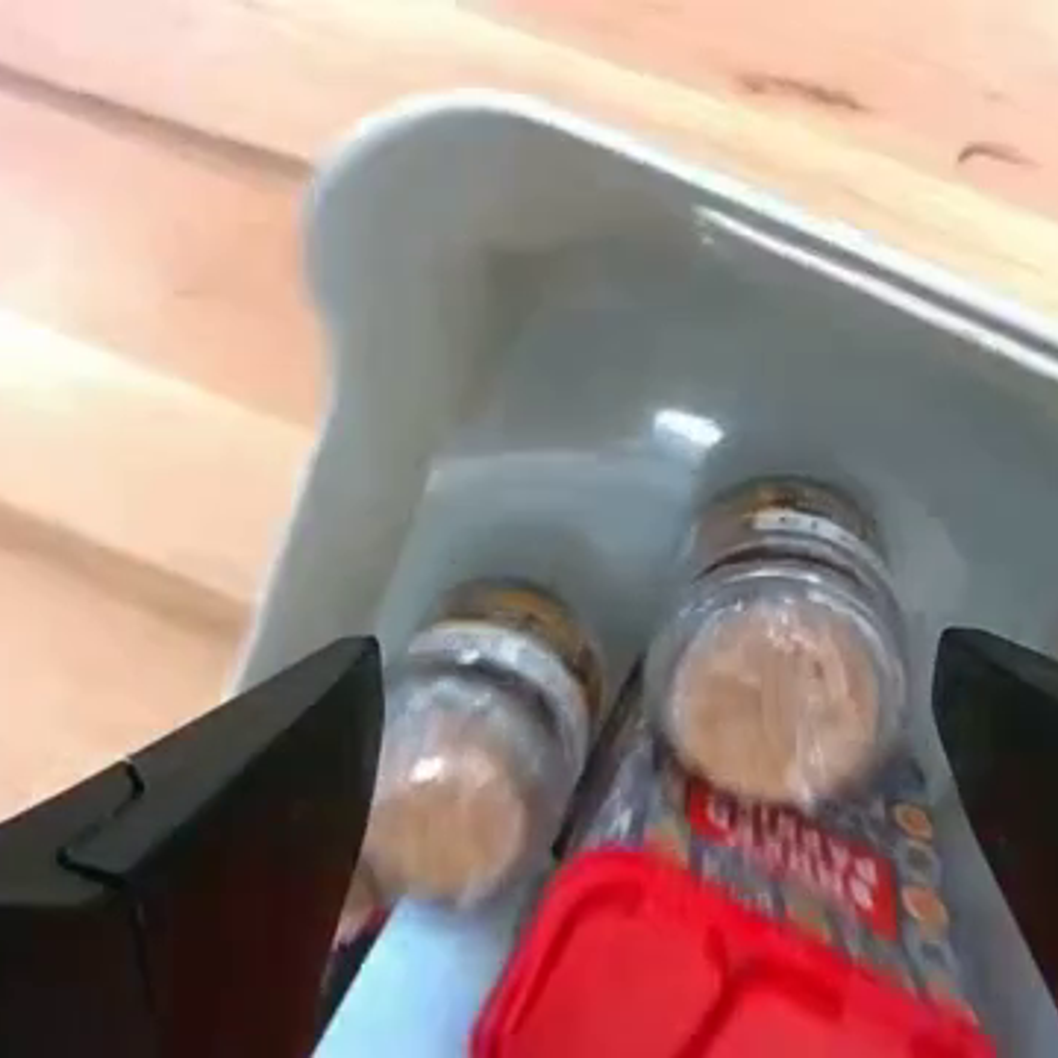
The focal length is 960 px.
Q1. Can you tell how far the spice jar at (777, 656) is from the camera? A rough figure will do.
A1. 134 millimeters

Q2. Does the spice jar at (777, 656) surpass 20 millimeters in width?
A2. yes

